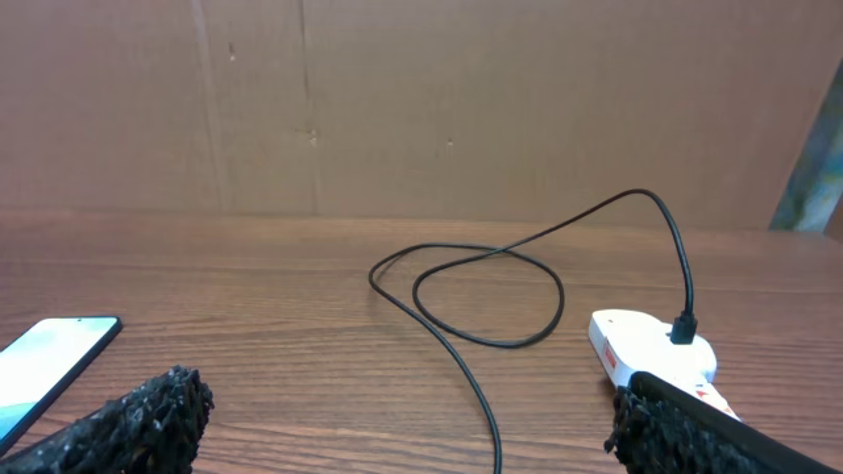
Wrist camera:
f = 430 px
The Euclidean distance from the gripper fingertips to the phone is 40.5cm.
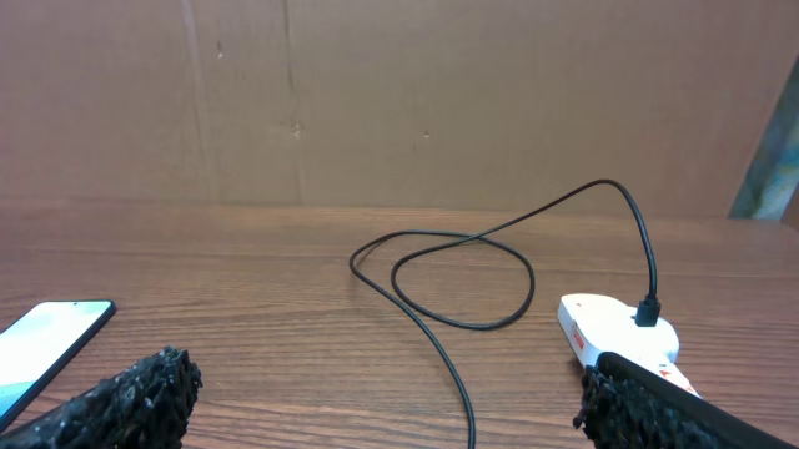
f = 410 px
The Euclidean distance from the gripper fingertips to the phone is 40.6cm.
